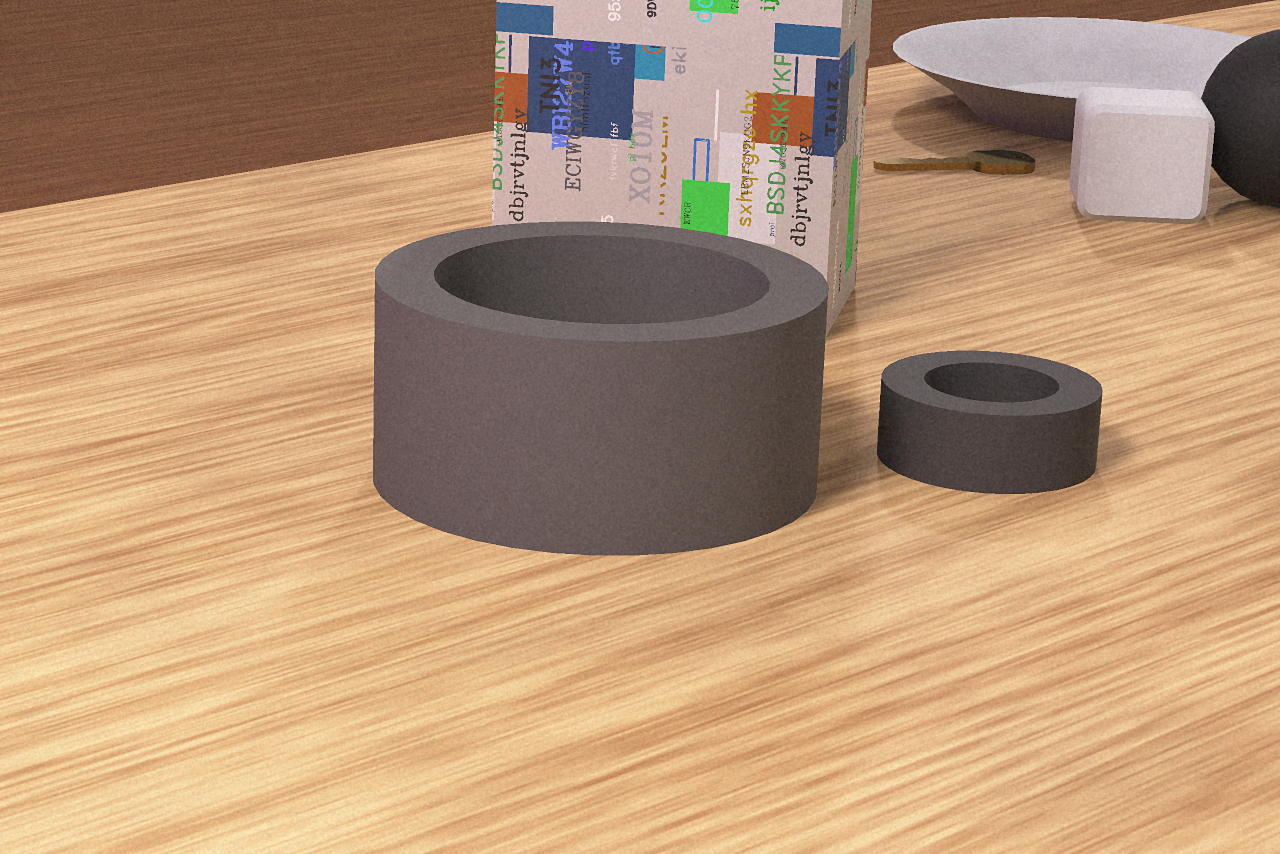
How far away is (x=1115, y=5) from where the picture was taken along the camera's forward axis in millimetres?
4832

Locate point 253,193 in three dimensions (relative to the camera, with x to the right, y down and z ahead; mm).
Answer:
(-120, -73, 962)

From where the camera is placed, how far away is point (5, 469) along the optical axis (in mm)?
705

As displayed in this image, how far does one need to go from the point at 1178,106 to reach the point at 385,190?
0.248 meters

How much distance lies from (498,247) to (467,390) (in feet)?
0.240

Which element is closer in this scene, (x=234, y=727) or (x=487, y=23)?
(x=234, y=727)

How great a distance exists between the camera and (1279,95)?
3.155 ft

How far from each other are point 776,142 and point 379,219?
170 millimetres

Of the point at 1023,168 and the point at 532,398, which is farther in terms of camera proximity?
the point at 1023,168

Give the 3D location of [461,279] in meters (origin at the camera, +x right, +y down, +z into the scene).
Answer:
(-0.041, -0.034, 0.719)

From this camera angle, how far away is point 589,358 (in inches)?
25.65

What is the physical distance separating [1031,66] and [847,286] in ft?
1.062

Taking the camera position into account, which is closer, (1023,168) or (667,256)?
(667,256)

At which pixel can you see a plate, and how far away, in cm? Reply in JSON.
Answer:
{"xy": [1059, 64], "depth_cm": 116.4}

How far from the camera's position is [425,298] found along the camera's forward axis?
0.677m

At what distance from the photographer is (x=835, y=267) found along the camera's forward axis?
0.835m

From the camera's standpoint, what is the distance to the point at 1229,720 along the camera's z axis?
23.28 inches

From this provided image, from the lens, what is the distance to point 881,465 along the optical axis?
0.730 metres
